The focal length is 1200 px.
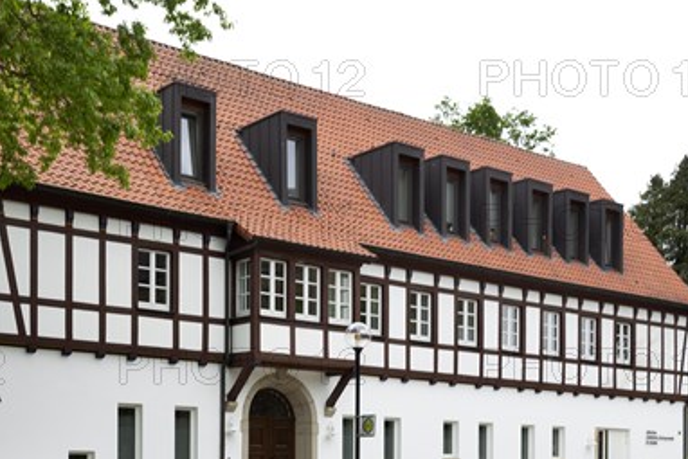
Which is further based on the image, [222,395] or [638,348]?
[638,348]

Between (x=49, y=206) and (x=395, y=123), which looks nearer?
(x=49, y=206)

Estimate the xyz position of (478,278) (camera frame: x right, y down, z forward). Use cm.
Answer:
(349, 127, 3138)

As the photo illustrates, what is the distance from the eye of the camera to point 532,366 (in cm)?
3256

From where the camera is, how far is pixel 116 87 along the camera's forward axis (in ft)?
49.2

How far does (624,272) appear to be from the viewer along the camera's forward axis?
121ft

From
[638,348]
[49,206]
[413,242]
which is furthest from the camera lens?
[638,348]

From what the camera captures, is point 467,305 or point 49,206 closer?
point 49,206

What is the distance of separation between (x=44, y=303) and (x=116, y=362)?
78.1 inches

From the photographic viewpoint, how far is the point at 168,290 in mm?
24424

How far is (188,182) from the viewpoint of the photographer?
84.5 feet

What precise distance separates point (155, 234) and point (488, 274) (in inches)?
413

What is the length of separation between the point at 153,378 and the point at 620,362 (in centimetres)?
1656

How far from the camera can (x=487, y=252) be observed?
32242mm

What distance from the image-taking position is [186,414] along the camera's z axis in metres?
24.8

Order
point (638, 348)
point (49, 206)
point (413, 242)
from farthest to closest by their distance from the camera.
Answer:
1. point (638, 348)
2. point (413, 242)
3. point (49, 206)

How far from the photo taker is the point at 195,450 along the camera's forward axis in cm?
2461

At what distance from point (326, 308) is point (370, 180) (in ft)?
18.4

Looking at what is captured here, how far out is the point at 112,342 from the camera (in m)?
23.2

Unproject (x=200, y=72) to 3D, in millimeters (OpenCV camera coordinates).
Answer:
(-3483, -3809, 29223)

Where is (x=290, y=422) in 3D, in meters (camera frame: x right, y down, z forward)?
(-1.21, 4.38, 27.12)

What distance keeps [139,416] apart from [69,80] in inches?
424

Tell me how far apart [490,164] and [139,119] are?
21199 mm
